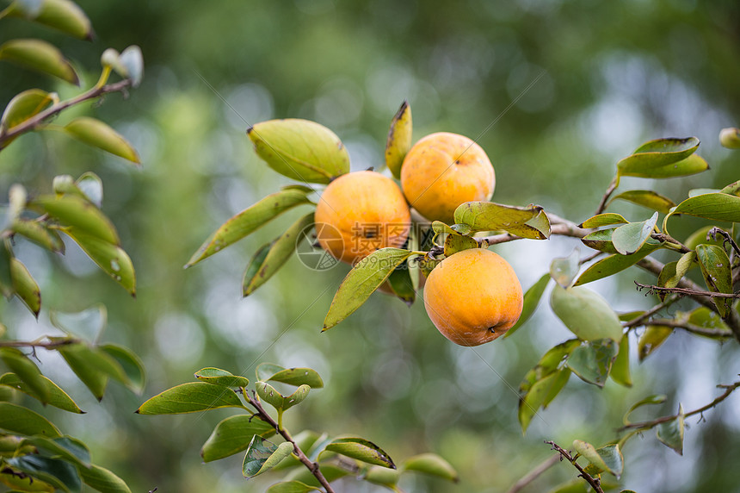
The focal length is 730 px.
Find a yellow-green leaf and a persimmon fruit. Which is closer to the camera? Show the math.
Yellow-green leaf: at (250, 221), depth ≈ 46.1 cm
Persimmon fruit: at (473, 296), depth ≈ 39.4 cm
Depths: 39.4 < 46.1
Closer: persimmon fruit
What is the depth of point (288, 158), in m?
0.463
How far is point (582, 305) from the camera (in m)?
0.425
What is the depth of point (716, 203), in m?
0.381
